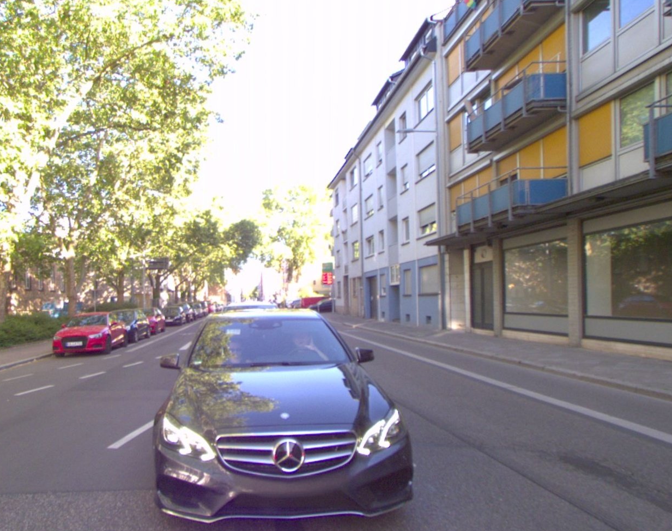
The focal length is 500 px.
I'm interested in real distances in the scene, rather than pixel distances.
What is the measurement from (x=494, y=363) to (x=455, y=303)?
8686mm

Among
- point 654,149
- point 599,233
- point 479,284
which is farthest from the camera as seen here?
point 479,284

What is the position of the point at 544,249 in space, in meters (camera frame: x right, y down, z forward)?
(6.16, -0.41, 17.05)

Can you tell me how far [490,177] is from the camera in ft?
63.1

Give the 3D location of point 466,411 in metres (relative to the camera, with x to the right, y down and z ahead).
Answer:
(1.84, 2.20, 7.76)

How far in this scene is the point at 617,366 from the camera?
1181 centimetres

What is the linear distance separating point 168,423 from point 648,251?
64.2 ft

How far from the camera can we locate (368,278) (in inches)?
1463

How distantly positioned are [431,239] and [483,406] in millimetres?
16547

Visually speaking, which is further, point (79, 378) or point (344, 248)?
point (344, 248)

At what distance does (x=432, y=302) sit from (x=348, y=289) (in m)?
21.0

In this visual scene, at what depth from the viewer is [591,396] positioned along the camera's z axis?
364 inches

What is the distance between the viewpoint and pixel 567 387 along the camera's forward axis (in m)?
10.3

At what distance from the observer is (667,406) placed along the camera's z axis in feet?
27.6

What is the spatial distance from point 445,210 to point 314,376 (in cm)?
1903

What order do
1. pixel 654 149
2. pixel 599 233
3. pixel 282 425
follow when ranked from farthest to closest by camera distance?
pixel 599 233
pixel 654 149
pixel 282 425

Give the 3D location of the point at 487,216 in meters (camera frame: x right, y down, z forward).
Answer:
(4.27, -1.38, 16.20)

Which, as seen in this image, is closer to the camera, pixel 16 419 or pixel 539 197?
pixel 16 419

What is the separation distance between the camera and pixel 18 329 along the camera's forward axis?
16.9 m

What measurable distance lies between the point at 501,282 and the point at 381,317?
602 inches

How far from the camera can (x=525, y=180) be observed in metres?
17.0

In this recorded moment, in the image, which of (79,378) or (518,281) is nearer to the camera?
(79,378)

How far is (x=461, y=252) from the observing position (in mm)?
22361
